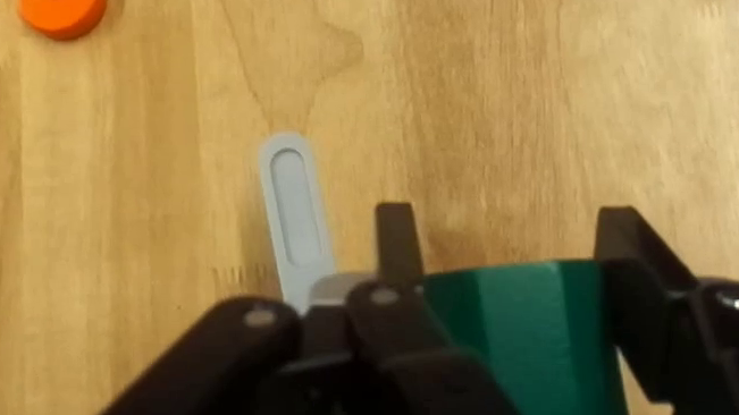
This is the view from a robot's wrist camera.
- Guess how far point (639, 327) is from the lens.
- Roughly 0.146 m
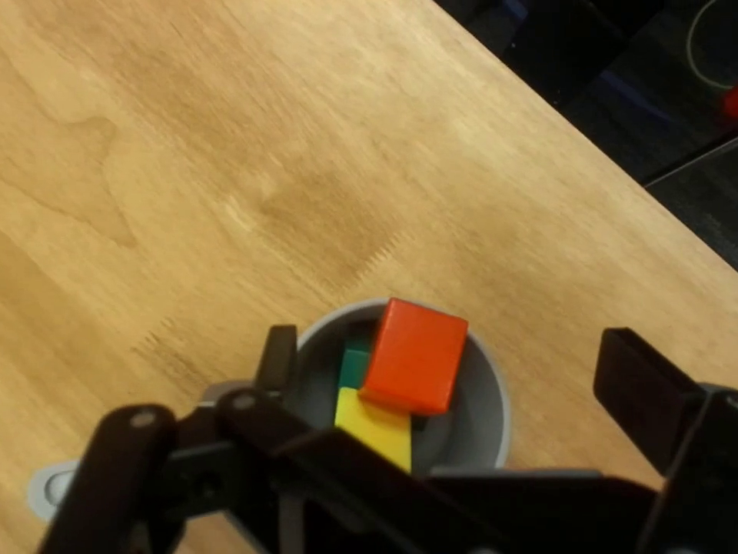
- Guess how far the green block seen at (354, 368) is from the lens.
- Roughly 0.217 m
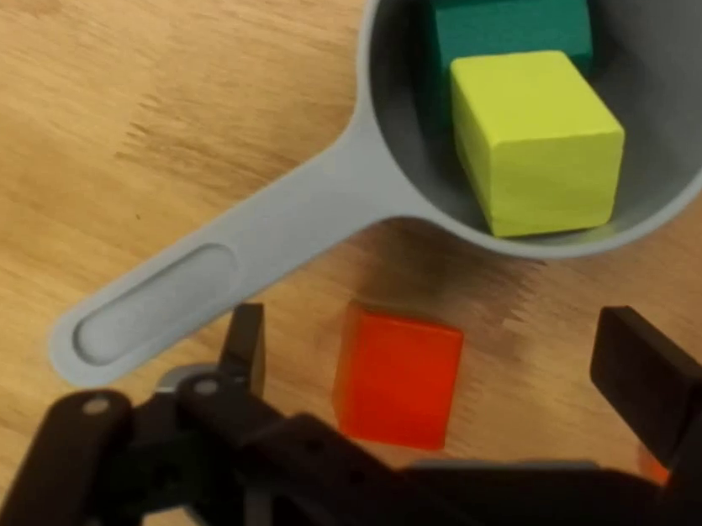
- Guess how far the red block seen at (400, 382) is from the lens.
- Roughly 0.161 m
